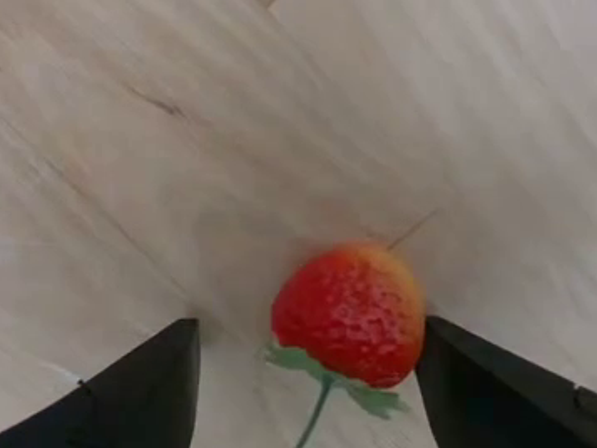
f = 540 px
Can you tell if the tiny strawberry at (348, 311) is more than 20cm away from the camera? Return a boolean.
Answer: false
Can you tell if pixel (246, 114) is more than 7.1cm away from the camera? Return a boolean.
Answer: true
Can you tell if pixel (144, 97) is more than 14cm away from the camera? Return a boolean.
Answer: false
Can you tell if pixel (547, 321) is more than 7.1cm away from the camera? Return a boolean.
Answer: true
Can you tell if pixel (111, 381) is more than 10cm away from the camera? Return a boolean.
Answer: false
